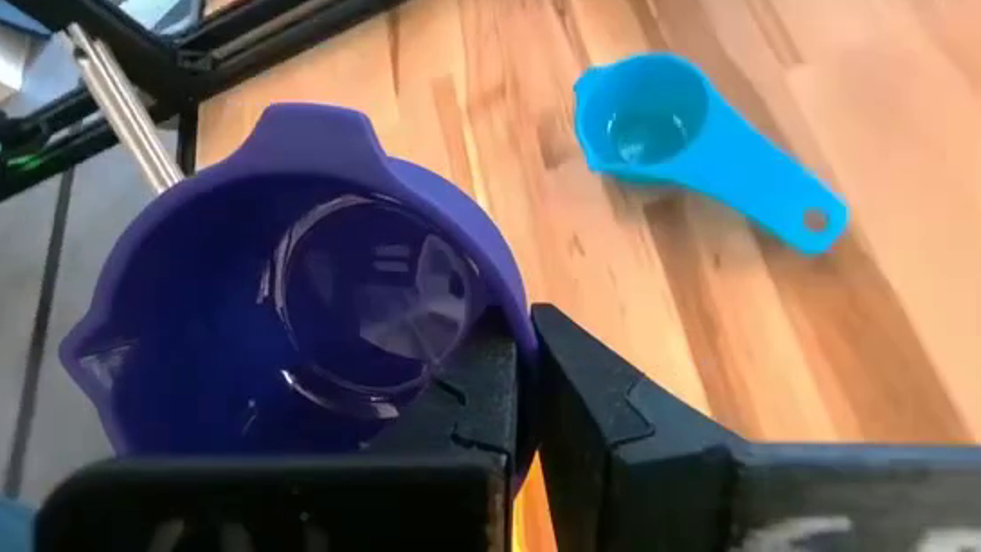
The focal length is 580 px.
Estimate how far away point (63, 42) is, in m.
0.416
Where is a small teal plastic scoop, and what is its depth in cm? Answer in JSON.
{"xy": [663, 132], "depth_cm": 30.9}
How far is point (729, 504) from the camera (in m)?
0.039
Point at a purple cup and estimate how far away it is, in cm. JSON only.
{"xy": [310, 267], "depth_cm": 13.1}
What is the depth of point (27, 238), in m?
2.037
